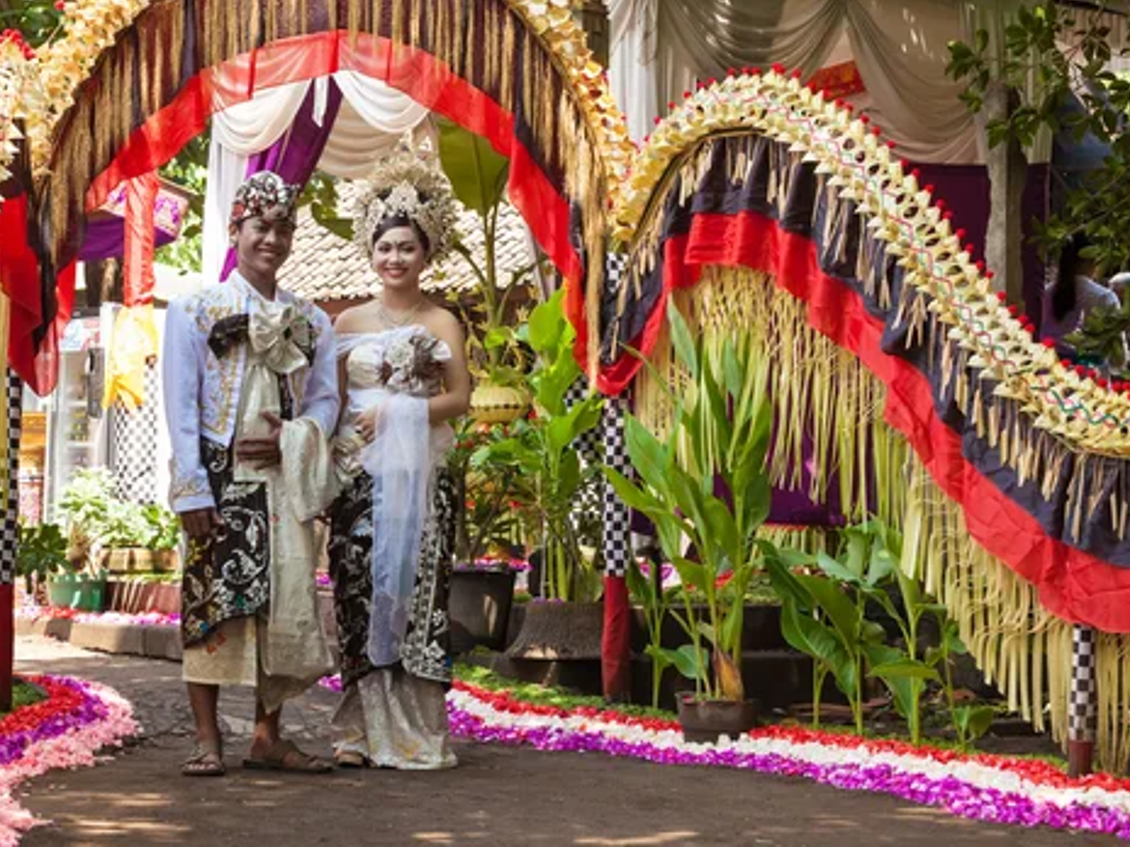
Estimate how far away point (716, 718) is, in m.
6.91
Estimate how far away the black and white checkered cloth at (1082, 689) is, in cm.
589.5
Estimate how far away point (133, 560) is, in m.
13.86
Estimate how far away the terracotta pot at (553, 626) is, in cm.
829.7
